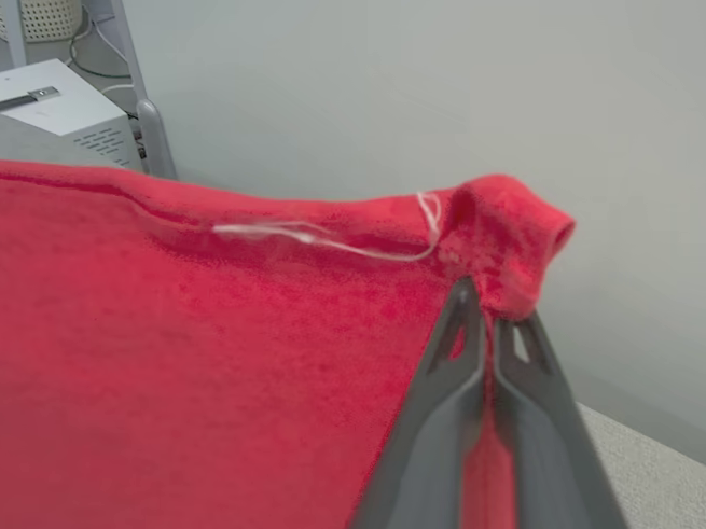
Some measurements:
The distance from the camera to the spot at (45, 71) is 1097 mm.
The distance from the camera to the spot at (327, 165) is 679 mm.
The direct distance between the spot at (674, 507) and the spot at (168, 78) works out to 801 mm.
